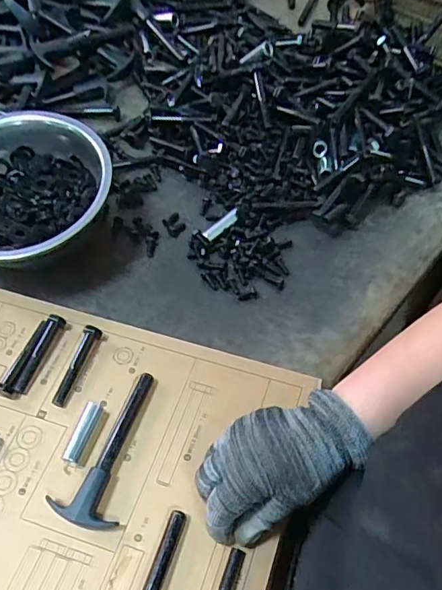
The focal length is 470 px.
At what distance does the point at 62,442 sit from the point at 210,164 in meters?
0.330

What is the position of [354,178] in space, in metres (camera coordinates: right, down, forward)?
(0.140, -0.115, 0.521)

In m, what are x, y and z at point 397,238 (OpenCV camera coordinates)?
(0.187, -0.055, 0.517)

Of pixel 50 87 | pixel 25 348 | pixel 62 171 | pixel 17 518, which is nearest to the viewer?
pixel 17 518

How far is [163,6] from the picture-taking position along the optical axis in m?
0.737

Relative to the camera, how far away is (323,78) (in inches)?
23.86

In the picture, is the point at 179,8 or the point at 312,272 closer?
the point at 312,272

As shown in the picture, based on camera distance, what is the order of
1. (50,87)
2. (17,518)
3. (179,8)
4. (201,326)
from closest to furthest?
(17,518) < (201,326) < (50,87) < (179,8)

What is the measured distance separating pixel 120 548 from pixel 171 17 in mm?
680

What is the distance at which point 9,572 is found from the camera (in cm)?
30.8

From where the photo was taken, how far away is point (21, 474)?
351mm

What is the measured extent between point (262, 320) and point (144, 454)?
0.169 meters

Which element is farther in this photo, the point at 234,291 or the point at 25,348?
the point at 234,291

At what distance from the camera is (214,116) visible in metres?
0.581

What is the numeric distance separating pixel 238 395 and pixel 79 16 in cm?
59.4

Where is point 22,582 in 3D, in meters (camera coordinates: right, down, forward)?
(-0.141, 0.203, 0.302)

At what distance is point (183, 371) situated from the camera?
40.2 centimetres

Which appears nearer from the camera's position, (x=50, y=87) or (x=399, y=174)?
(x=399, y=174)

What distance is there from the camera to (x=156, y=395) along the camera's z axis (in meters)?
0.392

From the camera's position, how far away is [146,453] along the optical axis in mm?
361

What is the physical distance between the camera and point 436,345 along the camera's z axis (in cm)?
32.6

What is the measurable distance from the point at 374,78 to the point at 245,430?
0.440 meters

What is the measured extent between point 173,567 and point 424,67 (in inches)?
24.33
